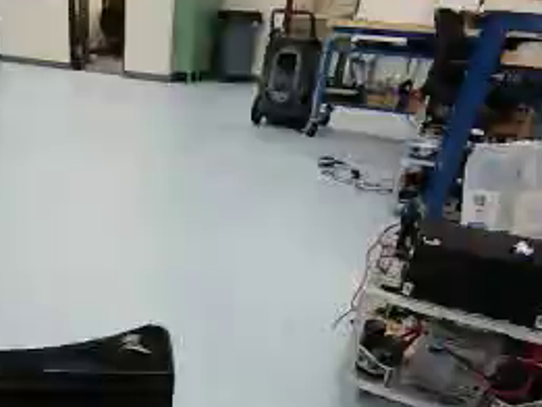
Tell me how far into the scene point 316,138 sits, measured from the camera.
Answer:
About 4.925 m from the camera.
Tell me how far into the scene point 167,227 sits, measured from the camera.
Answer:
About 2.490 m from the camera.
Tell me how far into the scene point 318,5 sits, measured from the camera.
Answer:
About 7.788 m from the camera.
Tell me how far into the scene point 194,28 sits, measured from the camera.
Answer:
About 7.553 m from the camera.
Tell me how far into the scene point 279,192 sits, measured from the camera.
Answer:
About 3.279 m from the camera.
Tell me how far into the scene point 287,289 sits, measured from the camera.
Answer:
About 2.059 m from the camera.
